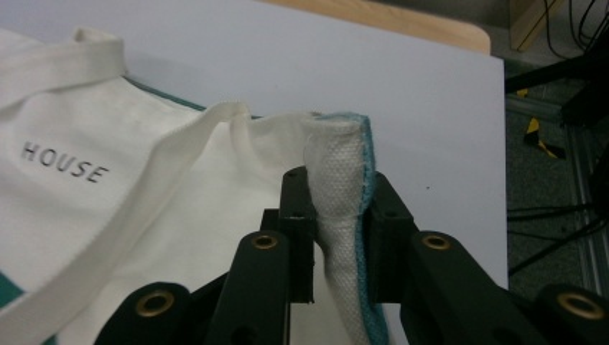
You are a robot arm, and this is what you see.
What distance is the surface at column 402, row 78 from the camera at? Answer in inches. Just the number.
11.1
The surface at column 98, row 163 — depth? Answer in inches. Just the number.
8.4
What distance is the surface at column 480, row 53 from the camera at? Answer in inches. Just the number.
12.0
Checking: how far is the surface at column 65, row 239 from my camera right now? Answer in inches. Just the number.
7.5
Find the distance between the surface at column 220, row 268 and the camera. Answer in inches. Just the number.
7.4
From the camera, how far is the surface at column 306, row 38? Answer in inches. Just the number.
12.2
